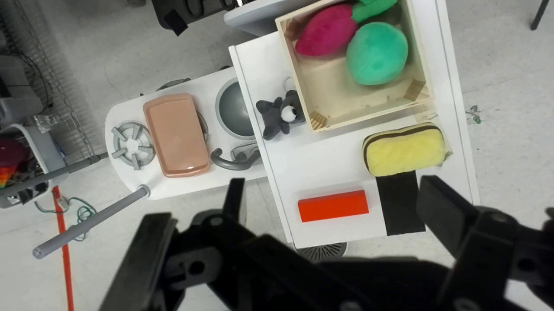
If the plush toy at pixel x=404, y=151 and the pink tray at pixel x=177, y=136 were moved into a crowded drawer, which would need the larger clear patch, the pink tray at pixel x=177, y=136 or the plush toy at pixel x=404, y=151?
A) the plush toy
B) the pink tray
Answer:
B
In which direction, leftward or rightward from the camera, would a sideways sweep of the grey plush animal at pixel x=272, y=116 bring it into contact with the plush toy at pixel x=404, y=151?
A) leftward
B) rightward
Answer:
B
